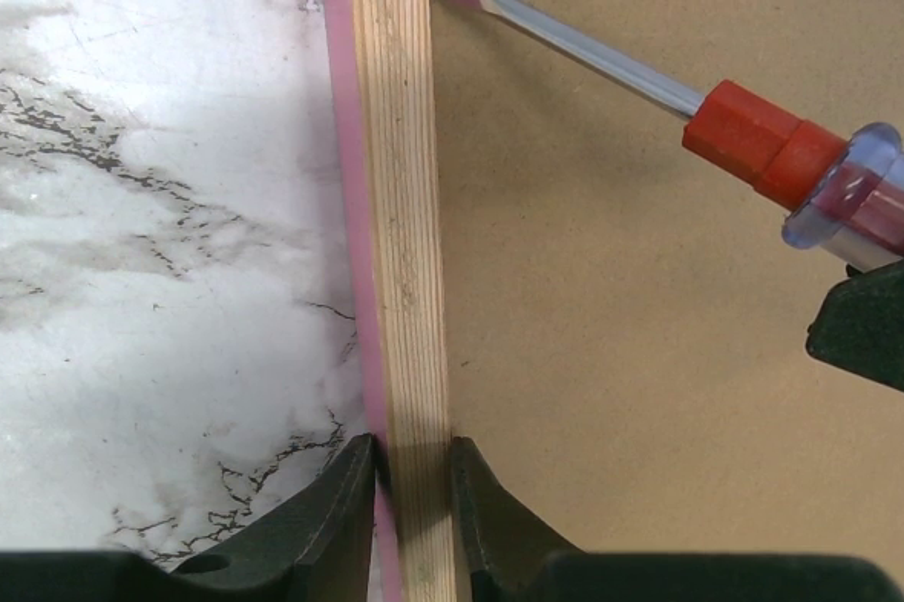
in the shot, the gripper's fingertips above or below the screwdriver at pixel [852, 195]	below
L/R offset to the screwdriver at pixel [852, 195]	67 mm right
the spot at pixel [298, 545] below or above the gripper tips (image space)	below
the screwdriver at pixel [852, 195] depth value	86 mm
